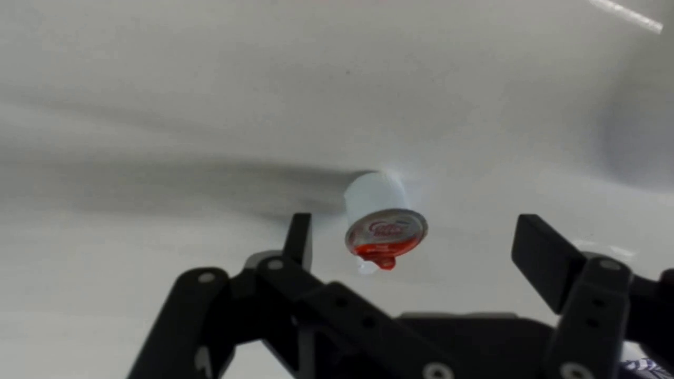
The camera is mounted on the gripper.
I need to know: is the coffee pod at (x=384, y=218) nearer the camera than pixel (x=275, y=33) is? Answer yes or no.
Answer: No.
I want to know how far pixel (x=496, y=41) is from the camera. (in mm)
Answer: 135 millimetres.
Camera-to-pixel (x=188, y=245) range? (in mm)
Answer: 200 millimetres.
